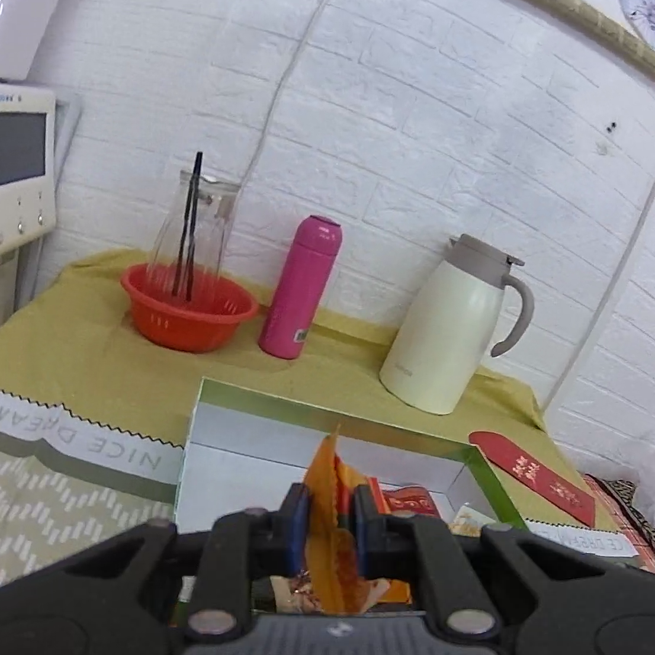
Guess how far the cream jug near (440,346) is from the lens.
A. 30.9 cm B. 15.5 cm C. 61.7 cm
C
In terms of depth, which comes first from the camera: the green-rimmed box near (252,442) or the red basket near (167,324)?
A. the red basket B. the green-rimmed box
B
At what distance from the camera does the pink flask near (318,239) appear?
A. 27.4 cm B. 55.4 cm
B
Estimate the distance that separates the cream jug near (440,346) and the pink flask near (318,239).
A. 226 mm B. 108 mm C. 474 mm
A
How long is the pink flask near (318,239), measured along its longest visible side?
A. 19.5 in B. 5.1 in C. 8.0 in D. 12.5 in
C
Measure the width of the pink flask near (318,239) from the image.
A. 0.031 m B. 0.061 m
B
